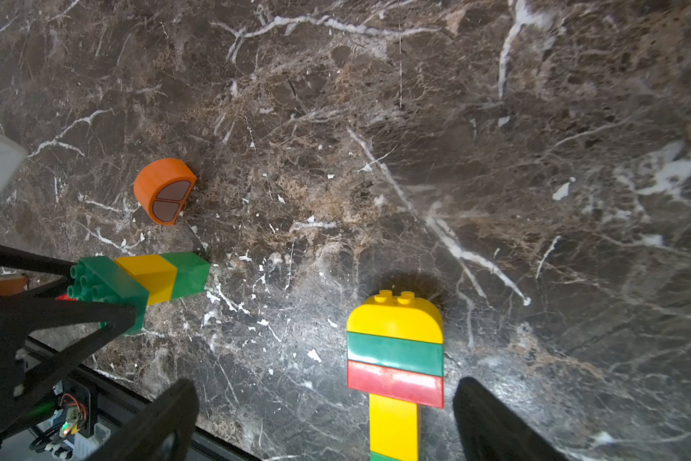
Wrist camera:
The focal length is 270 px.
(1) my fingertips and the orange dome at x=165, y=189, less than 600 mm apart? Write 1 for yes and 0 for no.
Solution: 1
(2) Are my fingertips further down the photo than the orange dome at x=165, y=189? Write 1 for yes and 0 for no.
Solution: 1
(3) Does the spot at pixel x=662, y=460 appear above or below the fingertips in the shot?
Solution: below
